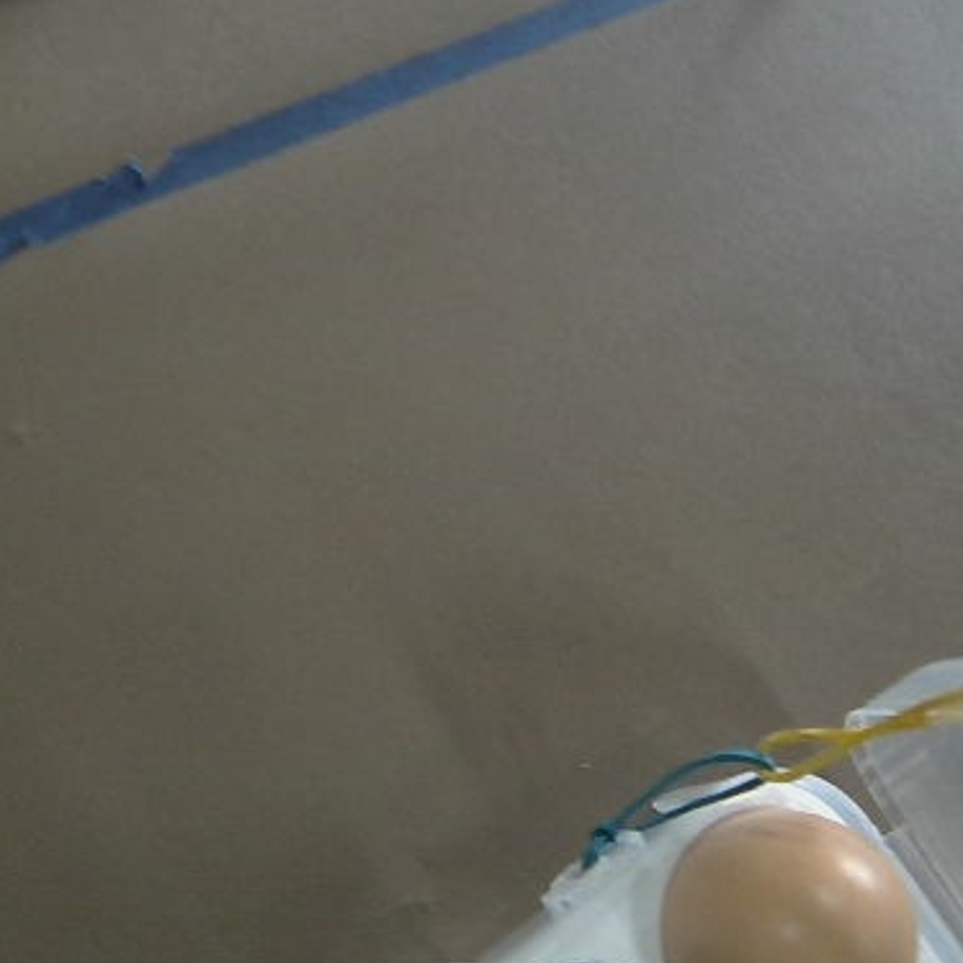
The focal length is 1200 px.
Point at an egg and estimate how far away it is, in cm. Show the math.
Position in the image: (789, 928)
Edge pixels: (663, 923), (915, 923)
Size in pixels = 915 - 663 = 252 px
Physical size: about 4.5 cm
Distance = focal length * physical size / size in pixels = 1200 * 4.5 / 252 = 21.4 cm
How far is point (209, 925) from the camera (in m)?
0.235
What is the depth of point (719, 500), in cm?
28.8
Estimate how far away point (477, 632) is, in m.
0.265
